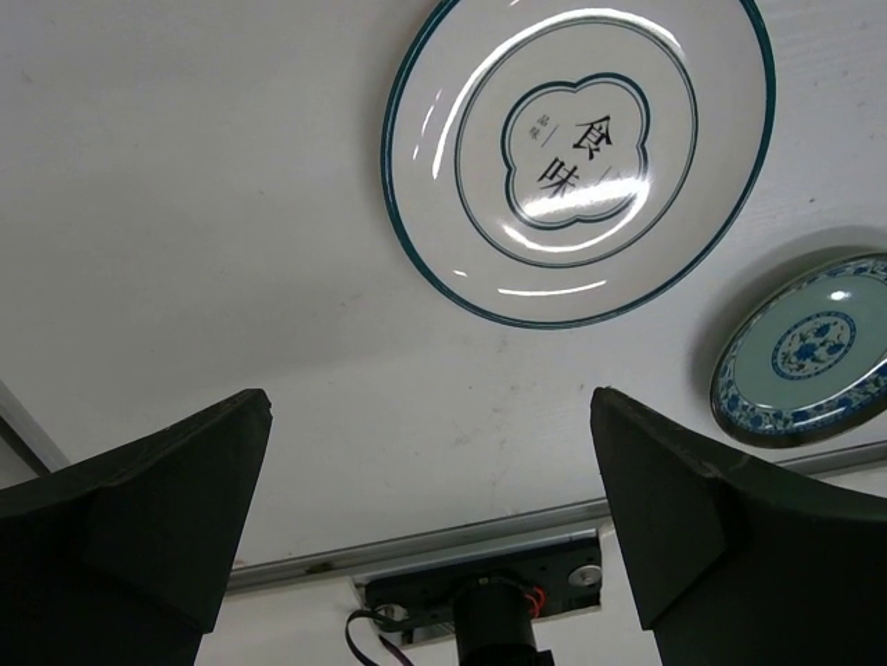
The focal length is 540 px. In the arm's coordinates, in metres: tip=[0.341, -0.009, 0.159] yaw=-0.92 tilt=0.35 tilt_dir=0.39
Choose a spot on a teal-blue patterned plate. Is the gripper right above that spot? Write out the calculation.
Teal-blue patterned plate: pixel (801, 371)
Going straight down, the gripper lands at: (410, 233)
Offset right in the picture ≈ 0.251 m
Offset up in the picture ≈ -0.112 m
Picture right, in the arm's axes = (cos(yaw), sin(yaw)) = (cos(-0.92), sin(-0.92)) = (0.606, -0.796)
Picture up, in the arm's axes = (-sin(yaw), cos(yaw)) = (0.796, 0.606)
Move = offset right × picture right + offset up × picture up = 0.251 × (0.606, -0.796) + (-0.112) × (0.796, 0.606) = (0.063, -0.268) m
Target = tip + move = (0.341, -0.009) + (0.063, -0.268) = (0.404, -0.277) m
Length of the move = √(0.063² + (-0.268)²) = 0.275 m
Lined up (within 0.02 m)? 0.275 ≥ 0.02, so no
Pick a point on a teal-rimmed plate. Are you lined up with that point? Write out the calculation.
Teal-rimmed plate: pixel (574, 146)
Going straight down, the gripper lands at: (410, 233)
Offset right in the picture ≈ 0.079 m
Offset up in the picture ≈ 0.036 m
Picture right, in the arm's axes = (cos(yaw), sin(yaw)) = (cos(-0.92), sin(-0.92)) = (0.606, -0.796)
Picture up, in the arm's axes = (-sin(yaw), cos(yaw)) = (0.796, 0.606)
Move = offset right × picture right + offset up × picture up = 0.079 × (0.606, -0.796) + 0.036 × (0.796, 0.606) = (0.077, -0.041) m
Target = tip + move = (0.341, -0.009) + (0.077, -0.041) = (0.418, -0.050) m
Length of the move = √(0.077² + (-0.041)²) = 0.087 m
Lined up (within 0.02 m)? 0.087 ≥ 0.02, so no
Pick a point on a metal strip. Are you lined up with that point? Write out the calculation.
Metal strip: pixel (528, 530)
Going straight down, the gripper lands at: (410, 233)
Offset right in the picture ≈ 0.082 m
Offset up in the picture ≈ -0.261 m
Picture right, in the arm's axes = (cos(yaw), sin(yaw)) = (cos(-0.92), sin(-0.92)) = (0.606, -0.796)
Picture up, in the arm's axes = (-sin(yaw), cos(yaw)) = (0.796, 0.606)
Move = offset right × picture right + offset up × picture up = 0.082 × (0.606, -0.796) + (-0.261) × (0.796, 0.606) = (-0.158, -0.223) m
Target = tip + move = (0.341, -0.009) + (-0.158, -0.223) = (0.183, -0.232) m
Length of the move = √((-0.158)² + (-0.223)²) = 0.273 m
Lined up (within 0.02 m)? 0.273 ≥ 0.02, so no
